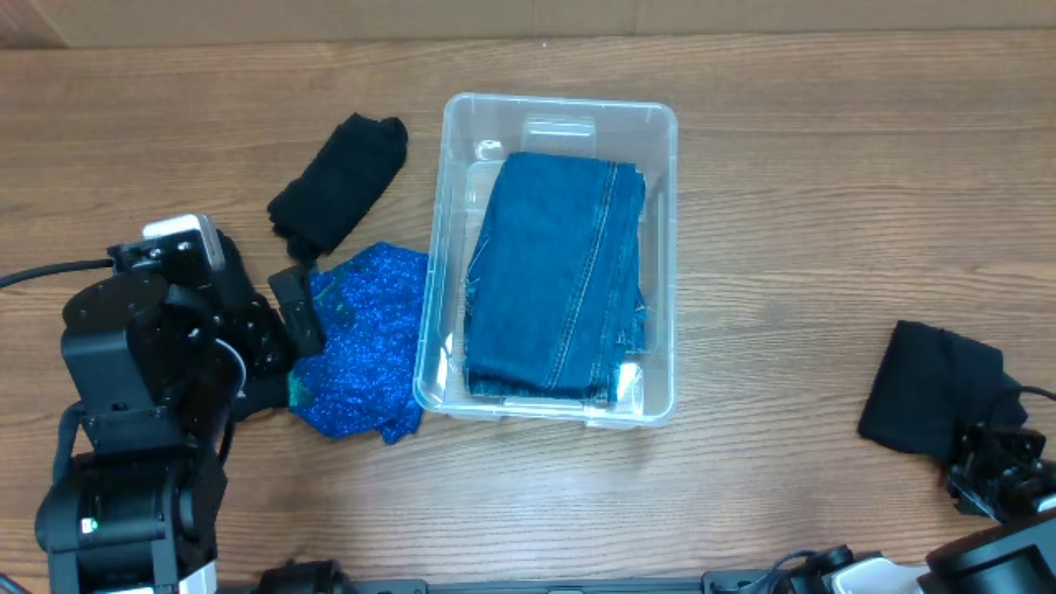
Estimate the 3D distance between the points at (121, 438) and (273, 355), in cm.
13.8
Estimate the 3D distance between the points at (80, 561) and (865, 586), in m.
0.56
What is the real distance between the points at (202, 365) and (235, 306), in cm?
5.4
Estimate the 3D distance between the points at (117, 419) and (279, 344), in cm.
14.0
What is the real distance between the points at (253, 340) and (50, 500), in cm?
17.8
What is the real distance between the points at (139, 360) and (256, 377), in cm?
15.5
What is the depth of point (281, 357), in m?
0.56
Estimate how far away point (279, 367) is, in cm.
56.1
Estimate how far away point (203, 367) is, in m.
0.50
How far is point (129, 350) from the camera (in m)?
0.40
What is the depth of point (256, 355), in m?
0.56
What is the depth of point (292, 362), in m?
0.56
